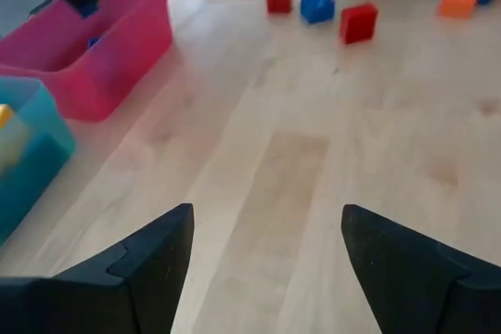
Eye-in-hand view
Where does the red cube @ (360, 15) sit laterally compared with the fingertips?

right by 11.1 centimetres

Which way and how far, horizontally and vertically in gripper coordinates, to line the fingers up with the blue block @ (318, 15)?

right by 8.2 centimetres, up by 10.7 centimetres

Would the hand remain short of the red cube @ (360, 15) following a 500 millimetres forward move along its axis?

no

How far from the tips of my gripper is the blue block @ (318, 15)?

32.7 centimetres

